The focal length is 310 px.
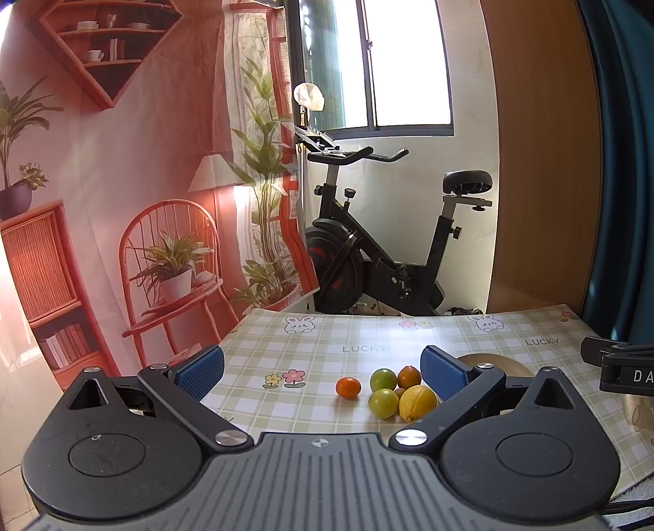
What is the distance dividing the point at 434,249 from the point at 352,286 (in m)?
0.47

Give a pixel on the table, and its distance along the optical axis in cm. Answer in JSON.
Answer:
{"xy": [360, 331], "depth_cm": 67.9}

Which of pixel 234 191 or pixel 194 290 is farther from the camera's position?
pixel 234 191

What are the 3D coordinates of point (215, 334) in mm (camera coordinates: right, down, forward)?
(-408, 224, 1117)

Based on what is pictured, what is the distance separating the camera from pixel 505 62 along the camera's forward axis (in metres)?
0.56

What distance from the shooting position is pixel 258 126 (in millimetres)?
1125

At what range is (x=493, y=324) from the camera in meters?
0.64

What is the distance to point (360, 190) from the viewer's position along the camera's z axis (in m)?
1.63

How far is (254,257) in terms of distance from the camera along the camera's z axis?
1287 millimetres

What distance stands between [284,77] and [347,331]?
1.17 m

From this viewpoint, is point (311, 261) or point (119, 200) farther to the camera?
point (311, 261)

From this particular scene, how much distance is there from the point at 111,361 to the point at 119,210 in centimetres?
45.5

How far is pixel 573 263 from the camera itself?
2.076ft

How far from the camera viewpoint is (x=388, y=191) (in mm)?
1547

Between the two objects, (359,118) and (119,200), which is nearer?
(119,200)

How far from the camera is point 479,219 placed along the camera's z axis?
1294mm

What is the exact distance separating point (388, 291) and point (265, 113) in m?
0.97

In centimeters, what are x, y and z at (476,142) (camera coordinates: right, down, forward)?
(71.6, -61.8, 118.3)
